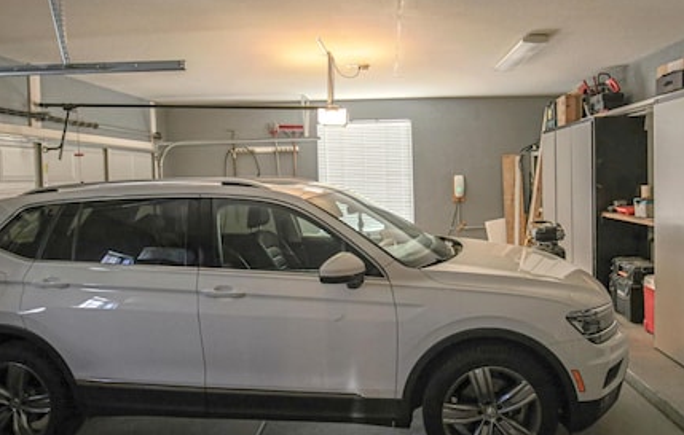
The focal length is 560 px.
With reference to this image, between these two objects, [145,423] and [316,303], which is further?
[145,423]

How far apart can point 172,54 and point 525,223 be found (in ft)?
17.2

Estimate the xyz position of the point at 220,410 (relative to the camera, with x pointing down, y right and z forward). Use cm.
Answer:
(100, -62, 300)

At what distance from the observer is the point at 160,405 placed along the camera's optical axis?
10.1 ft

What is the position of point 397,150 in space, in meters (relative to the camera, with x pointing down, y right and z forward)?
(-1.06, 0.90, 8.84)

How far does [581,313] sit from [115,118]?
707 cm

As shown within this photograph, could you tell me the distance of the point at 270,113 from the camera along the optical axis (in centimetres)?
907

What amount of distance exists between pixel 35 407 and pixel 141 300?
0.88 metres

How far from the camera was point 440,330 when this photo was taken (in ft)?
9.00

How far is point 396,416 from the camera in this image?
282 centimetres

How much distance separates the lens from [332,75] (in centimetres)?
618

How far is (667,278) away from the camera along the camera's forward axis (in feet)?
13.0

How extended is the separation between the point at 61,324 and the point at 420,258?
1.93 metres

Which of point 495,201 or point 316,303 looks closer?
point 316,303

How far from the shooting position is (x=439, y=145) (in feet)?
28.5

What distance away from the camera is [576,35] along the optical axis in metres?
4.81

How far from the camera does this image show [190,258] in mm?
3097

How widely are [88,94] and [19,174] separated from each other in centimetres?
180

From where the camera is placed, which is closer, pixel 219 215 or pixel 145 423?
pixel 219 215

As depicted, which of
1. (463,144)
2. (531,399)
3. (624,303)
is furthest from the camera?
(463,144)

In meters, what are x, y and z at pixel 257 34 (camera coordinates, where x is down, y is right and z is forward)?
(-1.56, -0.70, 4.85)

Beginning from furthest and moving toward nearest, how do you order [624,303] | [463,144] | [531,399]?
[463,144] → [624,303] → [531,399]

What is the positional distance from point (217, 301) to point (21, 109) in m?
4.36
